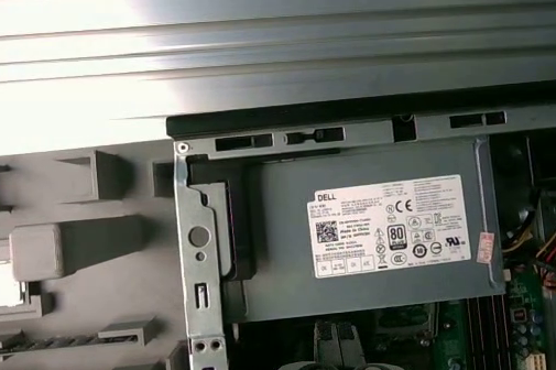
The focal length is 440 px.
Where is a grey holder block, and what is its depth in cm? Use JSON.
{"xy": [110, 177], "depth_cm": 34.7}
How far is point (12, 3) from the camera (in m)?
0.377
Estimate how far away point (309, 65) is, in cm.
37.9
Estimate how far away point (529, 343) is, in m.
0.350
